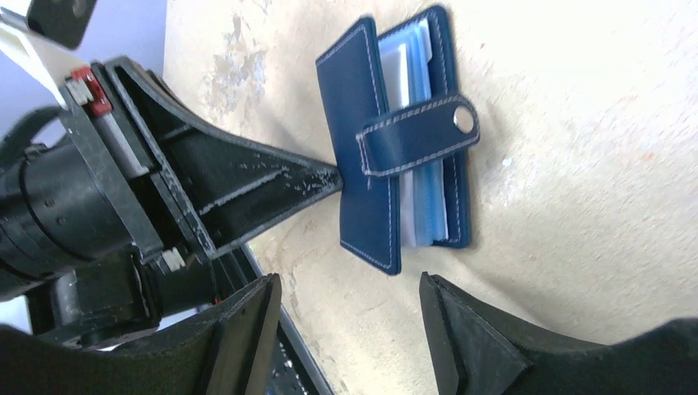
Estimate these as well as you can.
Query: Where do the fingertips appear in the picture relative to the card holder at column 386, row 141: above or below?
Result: below
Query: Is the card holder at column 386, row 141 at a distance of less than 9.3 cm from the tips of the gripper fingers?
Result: yes
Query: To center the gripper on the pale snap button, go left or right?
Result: right
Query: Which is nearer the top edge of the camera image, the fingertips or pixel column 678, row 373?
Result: the fingertips
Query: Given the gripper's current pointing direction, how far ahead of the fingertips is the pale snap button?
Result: 4.2 cm
